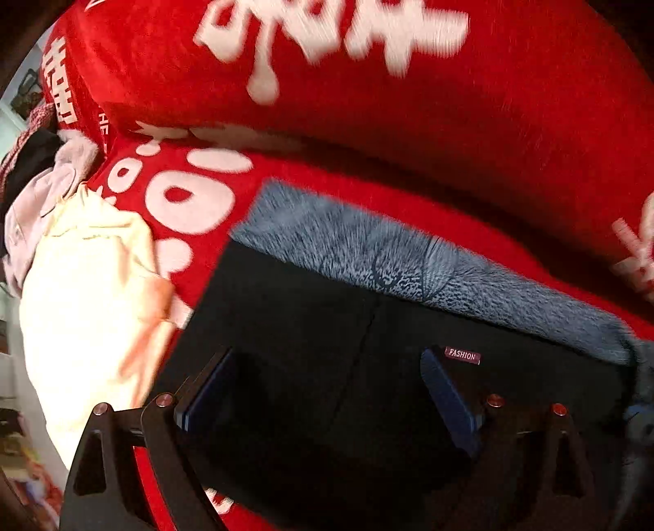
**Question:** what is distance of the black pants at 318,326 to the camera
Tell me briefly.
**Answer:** Looks like 11.9cm.

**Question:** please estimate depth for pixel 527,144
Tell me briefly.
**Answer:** Looks like 9.1cm.

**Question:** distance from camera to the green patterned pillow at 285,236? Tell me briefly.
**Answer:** There isn't a green patterned pillow in this view.

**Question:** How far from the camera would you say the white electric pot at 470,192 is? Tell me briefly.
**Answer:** The camera can't see the white electric pot from here.

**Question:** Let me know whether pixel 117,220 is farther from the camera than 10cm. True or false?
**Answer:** true

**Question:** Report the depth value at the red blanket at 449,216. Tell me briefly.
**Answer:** 16.8cm.

